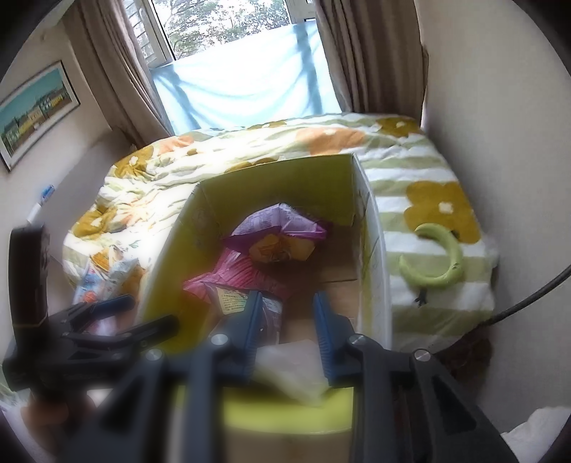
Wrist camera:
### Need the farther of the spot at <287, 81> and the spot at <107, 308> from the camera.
The spot at <287, 81>.

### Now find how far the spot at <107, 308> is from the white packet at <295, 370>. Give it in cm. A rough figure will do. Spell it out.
Eighteen centimetres.

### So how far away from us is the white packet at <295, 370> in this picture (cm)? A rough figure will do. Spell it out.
Sixteen centimetres.

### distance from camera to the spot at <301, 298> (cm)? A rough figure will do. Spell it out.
Twenty-nine centimetres.

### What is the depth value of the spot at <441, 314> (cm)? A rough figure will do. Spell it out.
Forty centimetres.

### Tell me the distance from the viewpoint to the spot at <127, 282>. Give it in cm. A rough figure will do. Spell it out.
Thirty-two centimetres.

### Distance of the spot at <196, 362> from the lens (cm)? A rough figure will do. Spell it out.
Six centimetres.

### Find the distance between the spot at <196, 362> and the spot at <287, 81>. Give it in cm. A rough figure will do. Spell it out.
One hundred fifty-four centimetres.

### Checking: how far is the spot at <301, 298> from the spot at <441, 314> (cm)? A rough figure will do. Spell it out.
Thirty-seven centimetres.

